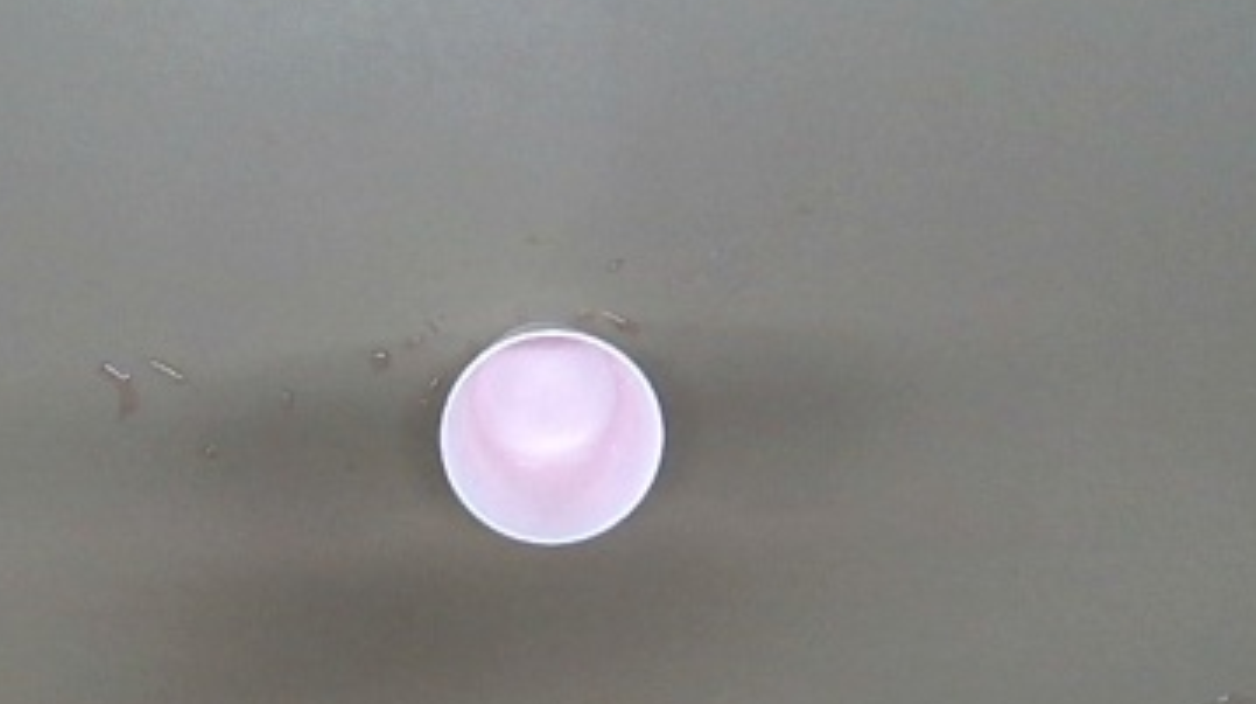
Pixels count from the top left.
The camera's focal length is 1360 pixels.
- Hey, how wide's the pink cup?
[a] 4.6 cm
[b] 15.8 cm
[c] 29.1 cm
[d] 8.6 cm
- [d]
- Camera distance of the pink cup?
[a] 52.9 cm
[b] 24.8 cm
- [a]
